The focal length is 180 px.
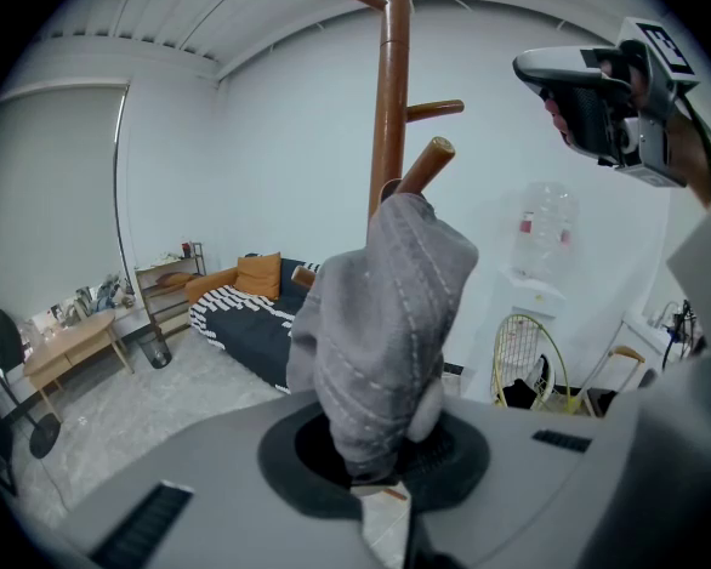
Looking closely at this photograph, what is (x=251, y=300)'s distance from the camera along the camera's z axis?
1.336 metres

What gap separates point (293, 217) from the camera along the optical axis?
1.393 metres

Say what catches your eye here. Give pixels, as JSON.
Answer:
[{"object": "grey cap", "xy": [382, 324]}, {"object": "angled peg", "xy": [427, 166]}]

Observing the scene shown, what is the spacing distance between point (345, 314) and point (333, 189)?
1316 mm

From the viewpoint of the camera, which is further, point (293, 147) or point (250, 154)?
point (250, 154)

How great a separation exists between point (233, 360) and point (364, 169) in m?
1.639

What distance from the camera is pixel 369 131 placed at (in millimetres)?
975

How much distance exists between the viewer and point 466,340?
1.046m

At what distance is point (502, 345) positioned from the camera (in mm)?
738

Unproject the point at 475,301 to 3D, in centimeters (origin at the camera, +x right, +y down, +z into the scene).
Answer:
(72.1, 9.7, 97.2)

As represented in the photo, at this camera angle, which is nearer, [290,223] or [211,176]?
[290,223]

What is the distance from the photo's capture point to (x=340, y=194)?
1.181 metres

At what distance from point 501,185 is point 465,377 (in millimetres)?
1229

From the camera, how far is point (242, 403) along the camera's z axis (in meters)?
0.895

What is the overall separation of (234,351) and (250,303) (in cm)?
37.4

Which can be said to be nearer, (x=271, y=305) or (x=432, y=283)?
(x=432, y=283)

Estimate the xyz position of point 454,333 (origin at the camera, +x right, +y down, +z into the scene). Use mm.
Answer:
(648, 316, 1075)

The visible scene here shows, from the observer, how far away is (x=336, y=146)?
1090 mm
